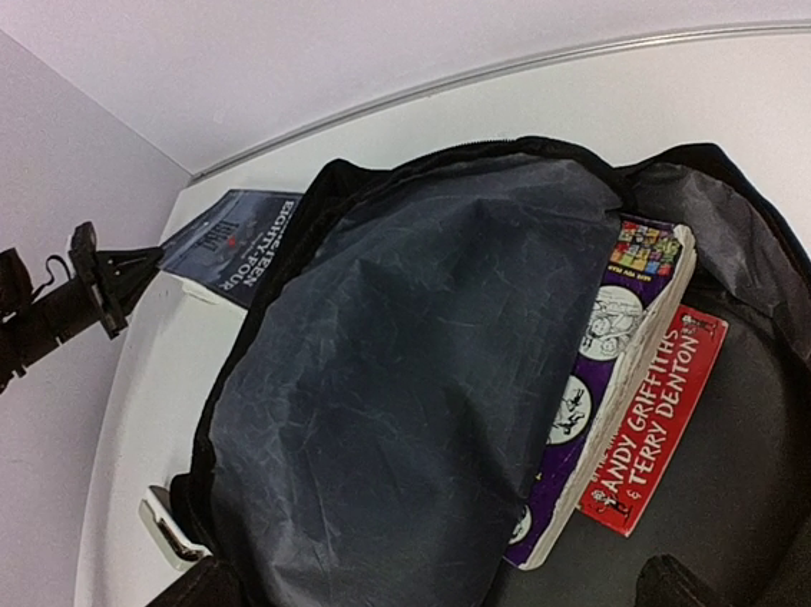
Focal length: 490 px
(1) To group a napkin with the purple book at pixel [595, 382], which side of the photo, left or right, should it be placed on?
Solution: Right
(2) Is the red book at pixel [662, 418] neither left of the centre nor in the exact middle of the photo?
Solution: Yes
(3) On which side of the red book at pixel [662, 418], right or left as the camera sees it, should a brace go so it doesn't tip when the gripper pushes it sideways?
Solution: Right
